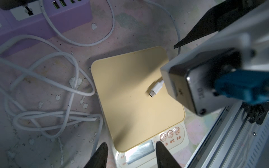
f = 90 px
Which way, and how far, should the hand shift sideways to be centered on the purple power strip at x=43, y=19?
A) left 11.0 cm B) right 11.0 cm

A) left 11.0 cm

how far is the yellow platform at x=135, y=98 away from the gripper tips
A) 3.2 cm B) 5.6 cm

B) 5.6 cm

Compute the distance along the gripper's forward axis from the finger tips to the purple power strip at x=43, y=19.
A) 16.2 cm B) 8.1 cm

B) 8.1 cm

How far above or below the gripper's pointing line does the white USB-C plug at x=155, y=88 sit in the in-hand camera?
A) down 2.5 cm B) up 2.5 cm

B) up 2.5 cm

